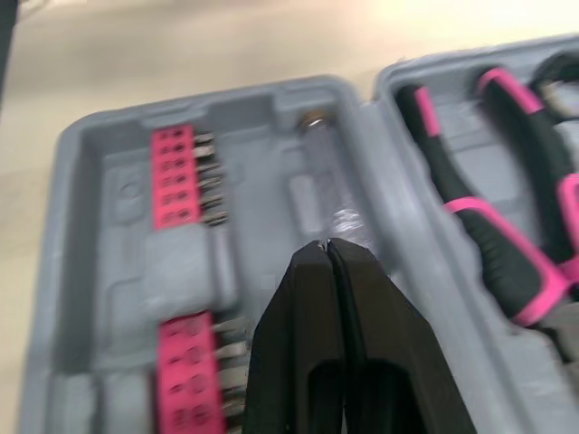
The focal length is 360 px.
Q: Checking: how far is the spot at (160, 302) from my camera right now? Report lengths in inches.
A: Close to 4.2 inches.
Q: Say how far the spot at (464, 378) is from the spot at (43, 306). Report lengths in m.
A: Looks like 0.126 metres.
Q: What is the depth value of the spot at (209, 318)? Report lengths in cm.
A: 11.0 centimetres.
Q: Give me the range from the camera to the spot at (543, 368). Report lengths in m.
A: Somewhere near 0.104 metres.
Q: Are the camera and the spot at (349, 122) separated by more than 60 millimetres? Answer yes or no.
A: Yes
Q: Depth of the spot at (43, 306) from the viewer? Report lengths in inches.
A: Approximately 4.2 inches.
